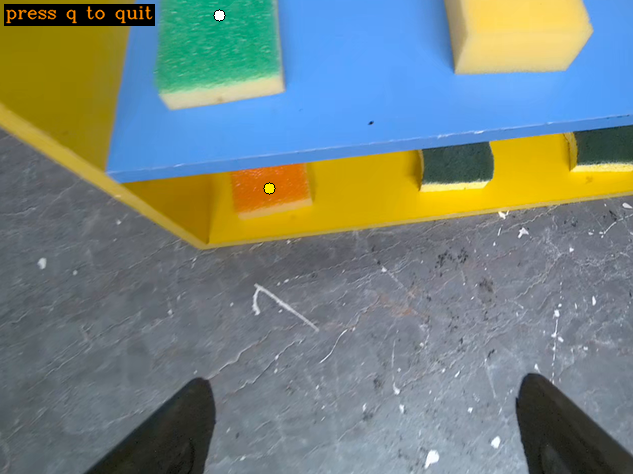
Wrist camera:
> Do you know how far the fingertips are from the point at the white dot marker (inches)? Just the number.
8.2
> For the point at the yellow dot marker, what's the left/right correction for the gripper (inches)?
left: 3.3
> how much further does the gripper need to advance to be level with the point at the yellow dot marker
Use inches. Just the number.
8.8
